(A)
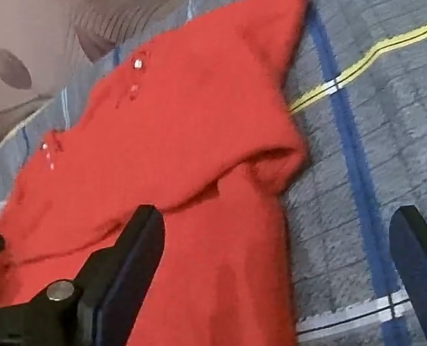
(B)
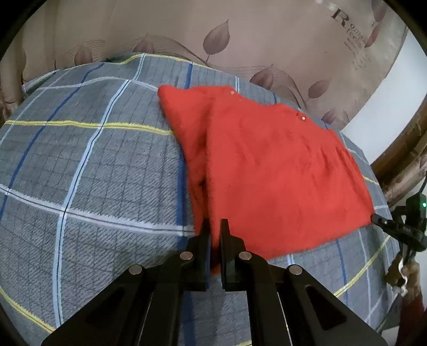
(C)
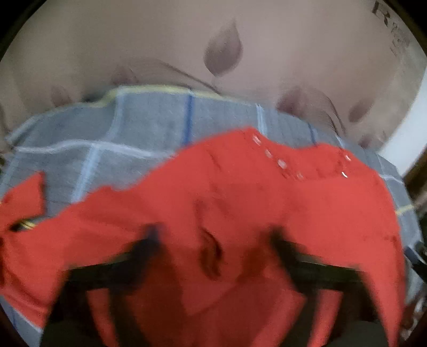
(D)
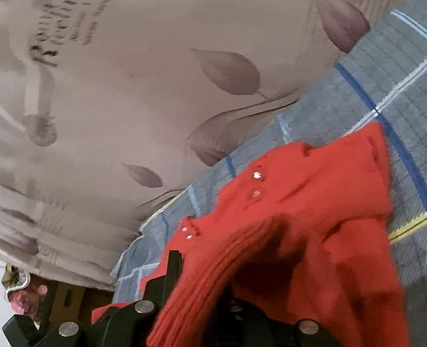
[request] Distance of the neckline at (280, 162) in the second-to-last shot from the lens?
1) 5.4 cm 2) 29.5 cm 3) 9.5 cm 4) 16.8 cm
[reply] 4
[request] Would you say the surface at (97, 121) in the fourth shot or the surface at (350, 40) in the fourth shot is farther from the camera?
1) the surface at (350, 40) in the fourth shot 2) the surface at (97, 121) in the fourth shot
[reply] 2
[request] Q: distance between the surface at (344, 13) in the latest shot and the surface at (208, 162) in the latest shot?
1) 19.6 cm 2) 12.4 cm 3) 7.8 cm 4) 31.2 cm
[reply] 4
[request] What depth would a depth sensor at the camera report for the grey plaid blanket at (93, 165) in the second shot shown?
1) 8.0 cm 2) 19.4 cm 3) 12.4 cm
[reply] 3
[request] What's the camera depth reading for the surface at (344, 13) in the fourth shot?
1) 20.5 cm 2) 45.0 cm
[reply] 1
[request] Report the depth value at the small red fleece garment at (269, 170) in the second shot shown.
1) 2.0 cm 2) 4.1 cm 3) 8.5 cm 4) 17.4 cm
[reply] 4
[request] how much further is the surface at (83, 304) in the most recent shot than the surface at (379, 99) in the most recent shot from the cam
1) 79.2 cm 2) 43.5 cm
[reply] 1
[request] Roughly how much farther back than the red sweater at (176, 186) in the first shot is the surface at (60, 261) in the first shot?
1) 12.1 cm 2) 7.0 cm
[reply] 2
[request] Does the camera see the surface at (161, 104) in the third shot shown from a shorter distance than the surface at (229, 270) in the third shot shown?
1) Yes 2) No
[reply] 2
